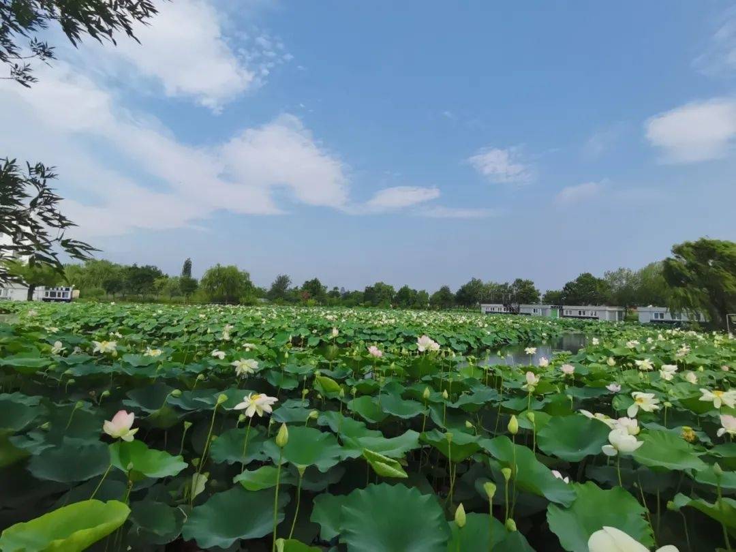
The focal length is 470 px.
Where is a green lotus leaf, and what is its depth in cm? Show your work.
Location: (529, 470)
Edges: (484, 439), (571, 503)
Size in pixels = √((571 - 484)² + (503 - 439)²) = 108 px
Actual size ≈ 45.0 cm
Distance = focal length · actual size / size in pixels = 470 · 45.0 / 108 = 195.8 cm
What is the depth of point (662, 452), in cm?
201.1
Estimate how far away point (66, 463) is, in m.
1.969
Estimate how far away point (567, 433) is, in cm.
212.8
